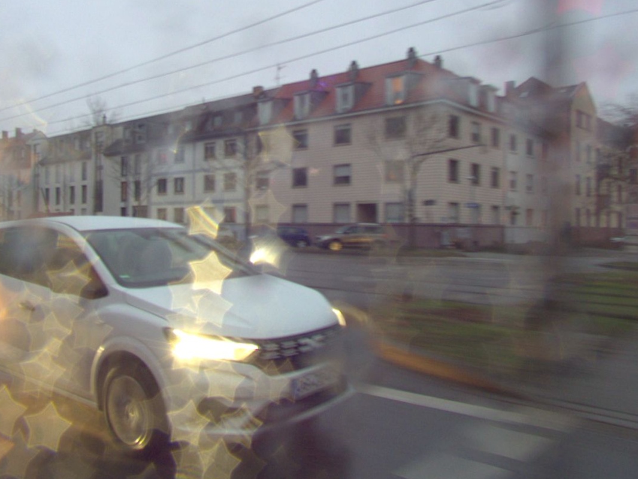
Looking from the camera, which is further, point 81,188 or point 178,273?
point 81,188

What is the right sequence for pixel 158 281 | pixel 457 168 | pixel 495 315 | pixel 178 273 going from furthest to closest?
pixel 457 168 > pixel 495 315 > pixel 178 273 > pixel 158 281

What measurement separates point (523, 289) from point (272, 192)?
3932cm

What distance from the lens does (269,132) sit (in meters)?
51.3

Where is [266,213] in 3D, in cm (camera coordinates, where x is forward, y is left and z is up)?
(5197, 462, 222)

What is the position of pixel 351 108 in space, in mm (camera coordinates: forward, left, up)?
(46271, -2429, 9751)

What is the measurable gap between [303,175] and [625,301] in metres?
43.1

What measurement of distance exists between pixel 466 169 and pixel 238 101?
1011 inches

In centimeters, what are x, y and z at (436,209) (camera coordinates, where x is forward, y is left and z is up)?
(4203, -788, 200)

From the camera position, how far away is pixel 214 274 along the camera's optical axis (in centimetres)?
525

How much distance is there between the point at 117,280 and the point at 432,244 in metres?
38.8

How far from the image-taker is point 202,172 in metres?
56.9

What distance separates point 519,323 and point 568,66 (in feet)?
12.7

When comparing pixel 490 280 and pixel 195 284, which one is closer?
pixel 195 284

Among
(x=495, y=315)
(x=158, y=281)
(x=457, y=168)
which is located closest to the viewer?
(x=158, y=281)

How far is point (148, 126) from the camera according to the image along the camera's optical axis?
63706 millimetres

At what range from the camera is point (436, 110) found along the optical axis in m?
41.9

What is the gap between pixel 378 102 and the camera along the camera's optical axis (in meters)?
45.8

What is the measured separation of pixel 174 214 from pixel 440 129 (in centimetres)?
2939

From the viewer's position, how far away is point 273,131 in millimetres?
51208

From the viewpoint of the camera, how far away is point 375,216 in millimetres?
47160

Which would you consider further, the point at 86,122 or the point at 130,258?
the point at 86,122

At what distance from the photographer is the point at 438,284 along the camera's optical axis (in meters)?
14.2
